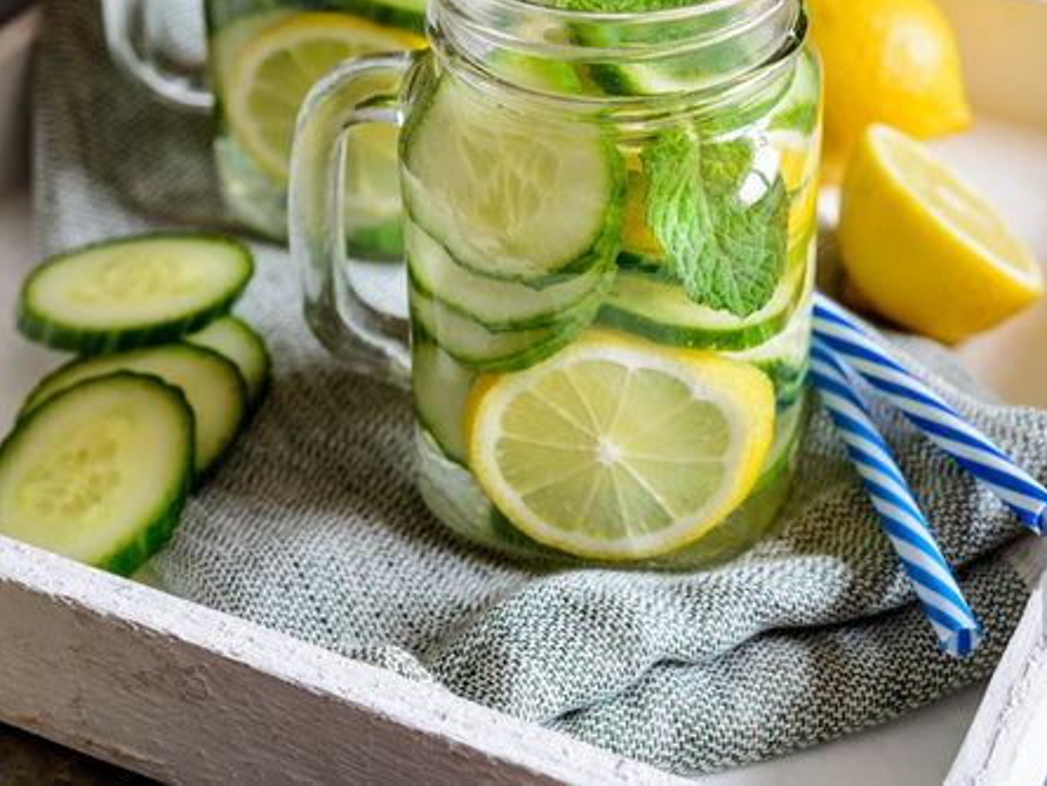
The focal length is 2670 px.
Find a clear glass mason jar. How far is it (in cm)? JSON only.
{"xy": [589, 212], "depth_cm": 48.2}
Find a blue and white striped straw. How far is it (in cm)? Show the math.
Pixel: (895, 507)
Opposite edges: (815, 342), (968, 653)
Size in the image = sqrt((968 - 815)**2 + (653 - 342)**2) = 347 px
Real size ~ 6.8 cm
Depth = focal length * real size / size in the image = 2670 * 6.8 / 347 = 52.3 cm
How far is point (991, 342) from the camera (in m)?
0.606
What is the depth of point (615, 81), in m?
0.479
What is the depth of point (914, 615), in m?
0.522
